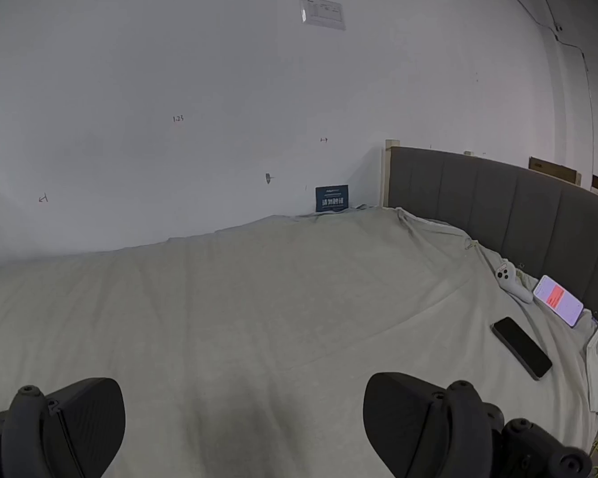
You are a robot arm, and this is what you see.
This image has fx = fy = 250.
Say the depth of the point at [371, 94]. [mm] About 1112 mm.
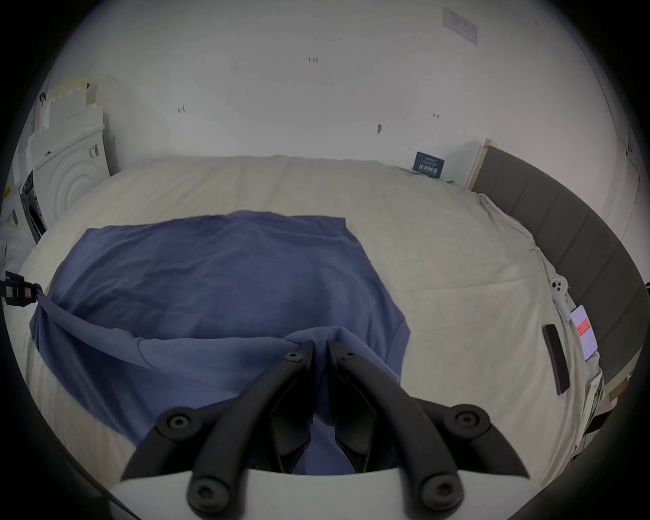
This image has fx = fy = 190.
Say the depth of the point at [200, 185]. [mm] About 421 mm.
